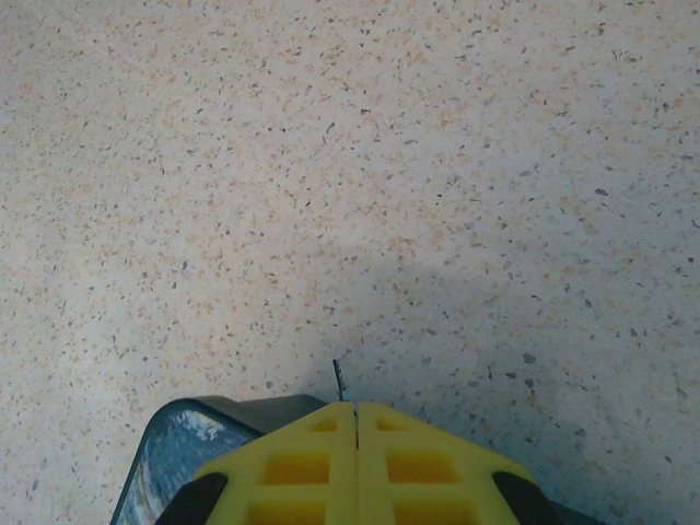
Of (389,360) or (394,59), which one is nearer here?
(389,360)

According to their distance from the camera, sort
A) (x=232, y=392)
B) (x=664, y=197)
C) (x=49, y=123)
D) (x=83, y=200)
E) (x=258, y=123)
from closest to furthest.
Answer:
(x=664, y=197), (x=232, y=392), (x=258, y=123), (x=83, y=200), (x=49, y=123)

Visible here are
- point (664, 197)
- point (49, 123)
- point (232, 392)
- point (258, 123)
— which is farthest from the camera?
point (49, 123)

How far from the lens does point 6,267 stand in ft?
0.896

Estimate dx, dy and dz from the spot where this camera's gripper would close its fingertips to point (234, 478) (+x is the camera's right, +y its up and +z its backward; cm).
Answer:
(-1.9, 0.3, 3.0)

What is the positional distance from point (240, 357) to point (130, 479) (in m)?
0.084

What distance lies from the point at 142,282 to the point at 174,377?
0.057 meters

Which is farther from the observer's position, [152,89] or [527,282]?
[152,89]

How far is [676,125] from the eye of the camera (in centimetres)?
16.0

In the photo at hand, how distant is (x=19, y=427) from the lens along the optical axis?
238mm

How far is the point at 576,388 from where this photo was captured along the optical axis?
5.98 inches

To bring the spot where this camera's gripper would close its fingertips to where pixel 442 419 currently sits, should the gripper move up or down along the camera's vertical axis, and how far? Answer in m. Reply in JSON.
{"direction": "down", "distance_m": 0.024}

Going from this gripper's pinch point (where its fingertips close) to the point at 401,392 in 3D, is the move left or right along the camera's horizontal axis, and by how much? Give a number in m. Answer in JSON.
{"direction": "right", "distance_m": 0.019}

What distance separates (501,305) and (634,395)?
0.174ft

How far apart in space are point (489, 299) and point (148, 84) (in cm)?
24.2

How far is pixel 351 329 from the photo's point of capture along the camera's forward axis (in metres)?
0.185

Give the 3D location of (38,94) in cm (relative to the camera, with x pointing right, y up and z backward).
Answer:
(-22.4, 12.4, -30.4)

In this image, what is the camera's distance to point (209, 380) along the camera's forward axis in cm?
20.3

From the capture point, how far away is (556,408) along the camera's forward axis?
15.3 cm

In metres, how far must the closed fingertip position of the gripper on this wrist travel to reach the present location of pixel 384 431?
0.018

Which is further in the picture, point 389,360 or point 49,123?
point 49,123

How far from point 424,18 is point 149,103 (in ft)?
0.560

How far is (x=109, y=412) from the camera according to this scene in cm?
21.9

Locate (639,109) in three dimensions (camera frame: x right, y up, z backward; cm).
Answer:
(11.3, 6.2, -16.6)

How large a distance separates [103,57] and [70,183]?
0.092 metres

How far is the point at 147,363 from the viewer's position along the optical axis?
0.218 m

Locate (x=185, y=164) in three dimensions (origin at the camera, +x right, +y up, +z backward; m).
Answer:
(-0.094, 0.058, -0.240)
